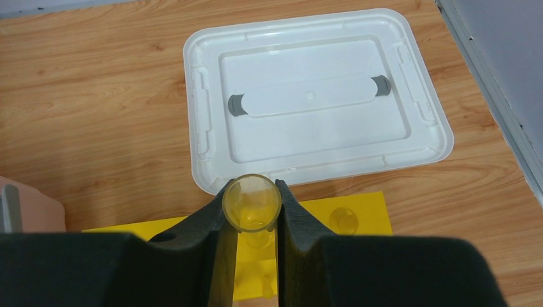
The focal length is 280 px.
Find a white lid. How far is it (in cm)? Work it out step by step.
Location: (319, 131)
Edges: (188, 113), (432, 85)
Size in pixels = sqrt((432 - 188)^2 + (113 - 85)^2) = 246 px
Physical size: about 29.7 cm
Distance = focal length * physical size / size in pixels = 280 * 29.7 / 246 = 33.8 cm
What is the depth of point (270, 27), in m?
0.363
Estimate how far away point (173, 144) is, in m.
0.321
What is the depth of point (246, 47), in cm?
35.7
